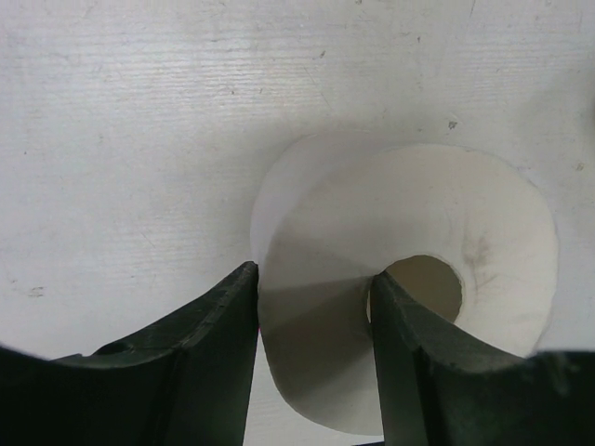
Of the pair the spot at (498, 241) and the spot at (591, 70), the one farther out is the spot at (591, 70).
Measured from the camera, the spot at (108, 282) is 24.0 centimeters away.
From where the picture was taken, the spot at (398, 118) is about 22.9 centimeters away.
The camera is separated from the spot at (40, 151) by 22.0 centimeters.
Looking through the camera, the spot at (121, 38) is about 20.9 centimeters away.
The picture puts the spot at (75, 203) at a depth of 22.7 centimeters.
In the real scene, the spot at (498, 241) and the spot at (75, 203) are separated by 21.2 centimeters, point to point.
